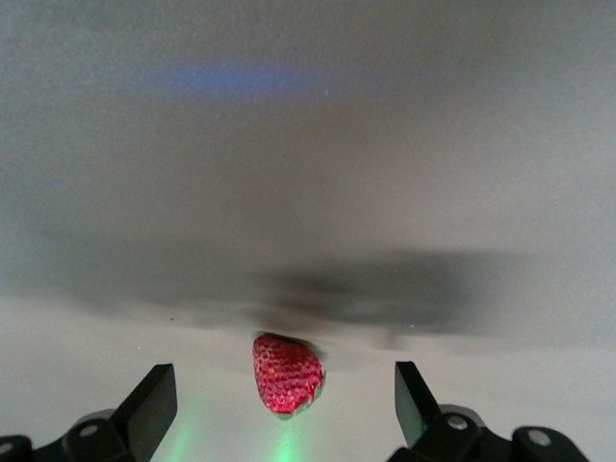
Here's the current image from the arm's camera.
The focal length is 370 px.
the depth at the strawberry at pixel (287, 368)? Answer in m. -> 0.165 m
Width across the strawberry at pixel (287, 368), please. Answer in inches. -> 1.2 in
